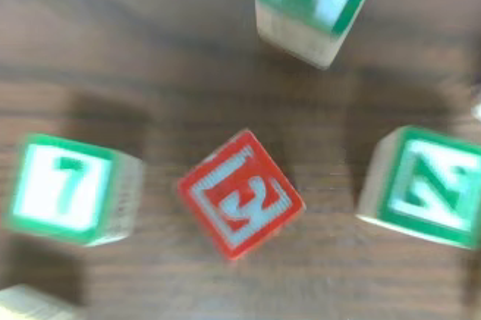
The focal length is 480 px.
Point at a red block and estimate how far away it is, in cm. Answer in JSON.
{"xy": [241, 197], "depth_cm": 14.3}
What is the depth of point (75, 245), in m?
0.178
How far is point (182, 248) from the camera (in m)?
0.176
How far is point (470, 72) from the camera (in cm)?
17.2
